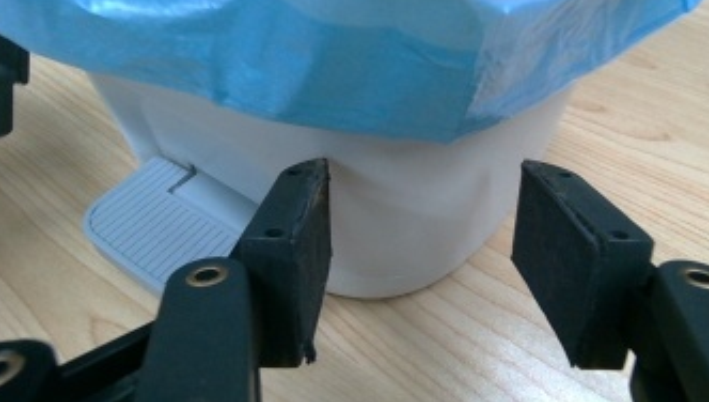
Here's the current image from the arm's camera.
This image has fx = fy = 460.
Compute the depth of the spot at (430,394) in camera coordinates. 14.7 cm
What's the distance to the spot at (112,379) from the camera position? 6.7 cm
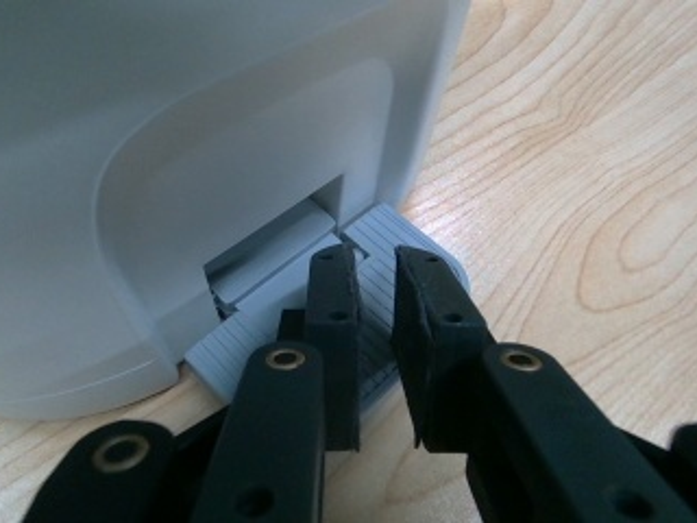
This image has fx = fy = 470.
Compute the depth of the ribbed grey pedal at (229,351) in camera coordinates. 9.3 cm
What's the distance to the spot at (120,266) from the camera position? 7.4 cm
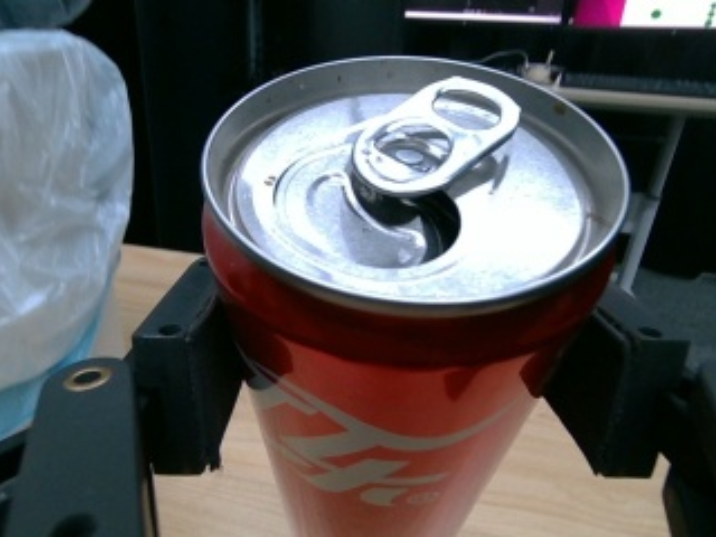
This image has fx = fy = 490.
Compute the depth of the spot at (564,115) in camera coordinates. 8.8 cm
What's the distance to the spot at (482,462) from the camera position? 8.7 cm
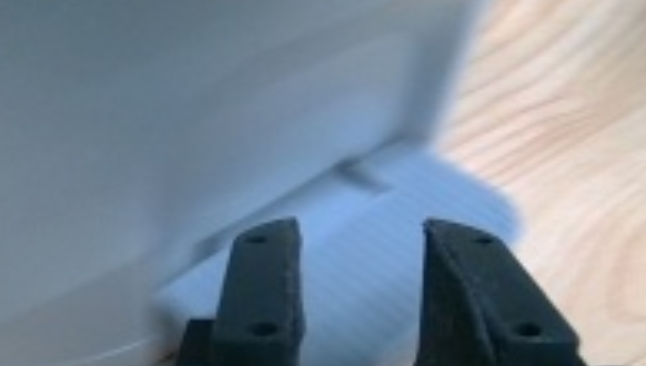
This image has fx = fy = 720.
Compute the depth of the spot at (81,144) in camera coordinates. 9.9 cm
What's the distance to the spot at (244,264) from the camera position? 9.2 cm
